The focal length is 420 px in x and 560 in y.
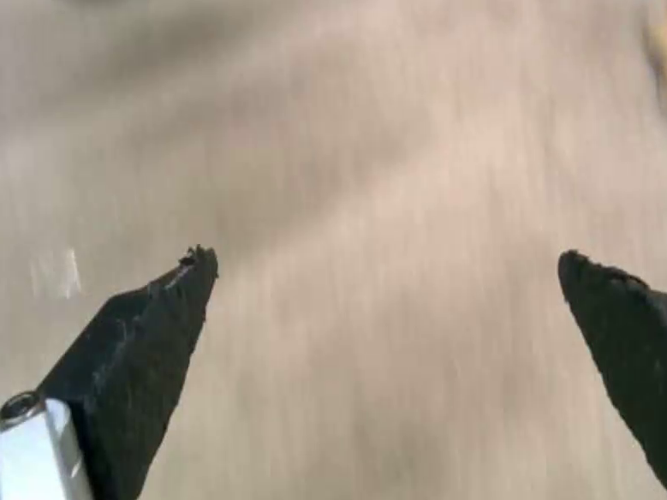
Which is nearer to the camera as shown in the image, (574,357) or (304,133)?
(574,357)

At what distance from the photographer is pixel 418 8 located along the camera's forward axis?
601 millimetres

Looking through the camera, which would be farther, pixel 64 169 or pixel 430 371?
pixel 64 169

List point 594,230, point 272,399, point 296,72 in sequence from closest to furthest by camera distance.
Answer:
point 272,399
point 594,230
point 296,72

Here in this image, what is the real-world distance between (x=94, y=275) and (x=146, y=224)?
5.6 cm

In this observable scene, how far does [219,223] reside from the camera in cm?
40.8

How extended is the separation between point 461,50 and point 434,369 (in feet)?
1.183

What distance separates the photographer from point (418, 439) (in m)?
0.307

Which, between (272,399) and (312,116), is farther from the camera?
(312,116)

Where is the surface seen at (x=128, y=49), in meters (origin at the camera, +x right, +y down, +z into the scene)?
(-0.258, -0.190, 0.543)

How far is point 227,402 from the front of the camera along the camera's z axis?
322 mm

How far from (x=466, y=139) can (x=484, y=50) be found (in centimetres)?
14.6

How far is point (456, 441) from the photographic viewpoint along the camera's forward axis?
306 millimetres

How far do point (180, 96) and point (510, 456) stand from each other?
0.446m

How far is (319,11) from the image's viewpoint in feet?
1.949

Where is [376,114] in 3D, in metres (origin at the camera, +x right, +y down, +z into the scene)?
(0.051, -0.119, 0.488)

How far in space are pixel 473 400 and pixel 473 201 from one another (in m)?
0.165

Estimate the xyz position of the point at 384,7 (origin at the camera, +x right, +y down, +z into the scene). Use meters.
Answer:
(0.075, -0.262, 0.602)

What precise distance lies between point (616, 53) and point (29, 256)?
0.713 meters

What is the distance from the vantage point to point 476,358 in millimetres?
339

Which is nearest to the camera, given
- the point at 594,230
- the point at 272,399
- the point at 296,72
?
the point at 272,399

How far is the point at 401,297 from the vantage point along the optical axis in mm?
367

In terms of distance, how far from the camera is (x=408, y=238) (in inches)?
15.71
